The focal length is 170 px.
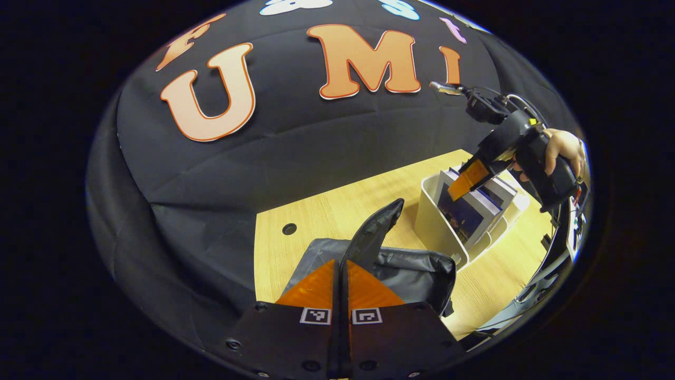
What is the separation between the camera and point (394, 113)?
0.506 m

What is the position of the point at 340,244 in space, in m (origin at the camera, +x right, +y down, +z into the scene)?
(0.011, 0.148, 0.422)

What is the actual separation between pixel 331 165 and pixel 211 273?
2.578ft

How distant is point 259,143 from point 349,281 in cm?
46.5

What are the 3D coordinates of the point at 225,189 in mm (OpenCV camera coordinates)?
(-376, -19, 486)

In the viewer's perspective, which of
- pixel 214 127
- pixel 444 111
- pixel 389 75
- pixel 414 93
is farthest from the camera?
pixel 444 111

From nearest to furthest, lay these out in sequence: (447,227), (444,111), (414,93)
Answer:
(447,227) → (414,93) → (444,111)

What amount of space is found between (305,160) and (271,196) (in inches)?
7.78

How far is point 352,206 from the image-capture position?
595 millimetres

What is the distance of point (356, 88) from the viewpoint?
40.2 centimetres

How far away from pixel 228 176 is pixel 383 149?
1.853 feet

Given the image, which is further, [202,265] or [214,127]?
[202,265]

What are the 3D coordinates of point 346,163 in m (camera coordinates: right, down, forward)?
(0.038, -0.125, 0.601)

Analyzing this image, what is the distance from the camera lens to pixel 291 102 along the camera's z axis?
1.229ft

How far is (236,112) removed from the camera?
1.087 feet

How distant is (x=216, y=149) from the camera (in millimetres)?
383

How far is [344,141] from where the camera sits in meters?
0.529

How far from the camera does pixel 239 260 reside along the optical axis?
0.631m

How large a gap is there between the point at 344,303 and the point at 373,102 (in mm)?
560

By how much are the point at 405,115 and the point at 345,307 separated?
2.156ft

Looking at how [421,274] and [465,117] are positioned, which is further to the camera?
[465,117]

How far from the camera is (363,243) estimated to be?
0.540 ft

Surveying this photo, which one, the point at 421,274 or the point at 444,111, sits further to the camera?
the point at 444,111
